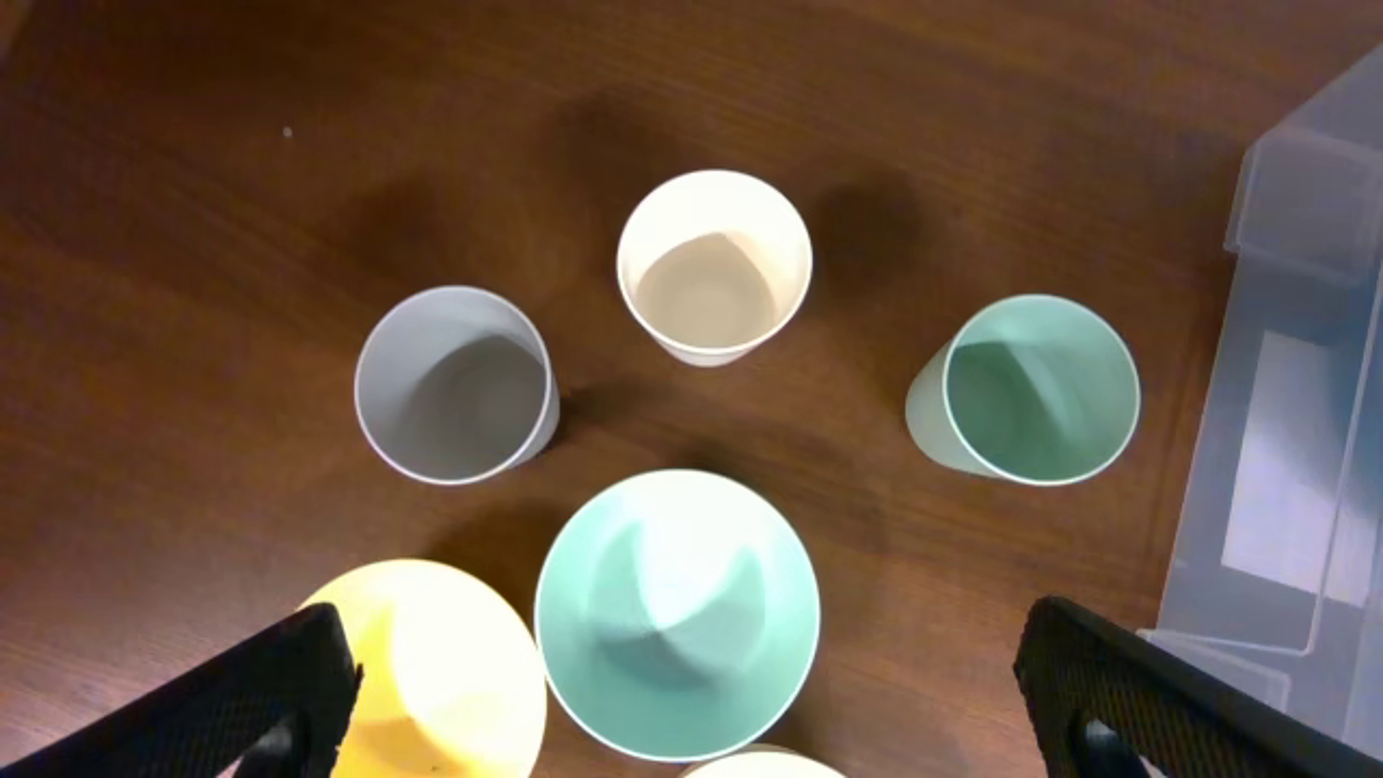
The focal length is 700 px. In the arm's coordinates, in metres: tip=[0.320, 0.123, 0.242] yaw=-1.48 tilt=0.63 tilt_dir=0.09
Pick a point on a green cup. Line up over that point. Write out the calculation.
Green cup: pixel (679, 604)
Where the gripper would land: (688, 551)
Error right in the picture ≈ -0.003 m
Error up in the picture ≈ -0.026 m
Picture right, in the arm's axes = (cos(yaw), sin(yaw)) = (cos(-1.48), sin(-1.48)) = (0.091, -0.996)
Picture up, in the arm's axes = (-sin(yaw), cos(yaw)) = (0.996, 0.091)
Move = error right × picture right + error up × picture up = -0.003 × (0.091, -0.996) + (-0.026) × (0.996, 0.091) = (-0.026, 0.001) m
New position = tip + move = (0.320, 0.123) + (-0.026, 0.001) = (0.294, 0.124) m
Distance to move = √((-0.026)² + 0.001²) = 0.026 m
Lined up to begin with (within 0.02 m)? 0.026 ≥ 0.02, so no
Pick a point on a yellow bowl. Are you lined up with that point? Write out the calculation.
Yellow bowl: pixel (448, 716)
Where the gripper would land: (688, 551)
Error right in the picture ≈ -0.113 m
Error up in the picture ≈ -0.079 m
Picture right, in the arm's axes = (cos(yaw), sin(yaw)) = (cos(-1.48), sin(-1.48)) = (0.091, -0.996)
Picture up, in the arm's axes = (-sin(yaw), cos(yaw)) = (0.996, 0.091)
Move = error right × picture right + error up × picture up = -0.113 × (0.091, -0.996) + (-0.079) × (0.996, 0.091) = (-0.089, 0.105) m
New position = tip + move = (0.320, 0.123) + (-0.089, 0.105) = (0.231, 0.228) m
Distance to move = √((-0.089)² + 0.105²) = 0.138 m
Lined up (within 0.02 m)? 0.138 ≥ 0.02, so no
